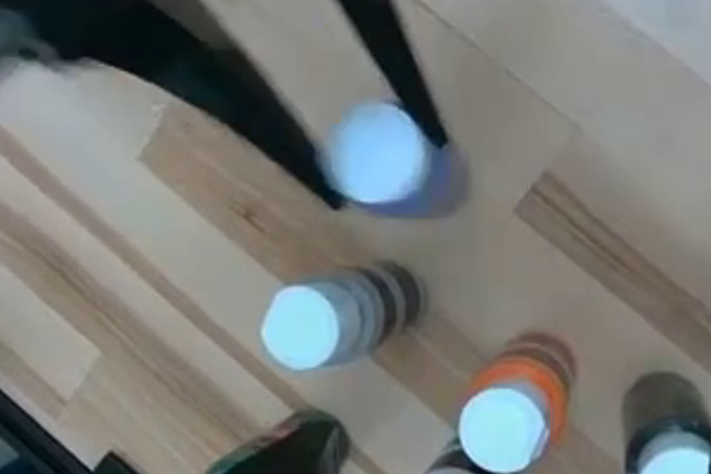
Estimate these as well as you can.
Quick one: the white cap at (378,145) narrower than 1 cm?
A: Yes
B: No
B

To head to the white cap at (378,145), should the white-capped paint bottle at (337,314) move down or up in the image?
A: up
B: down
A

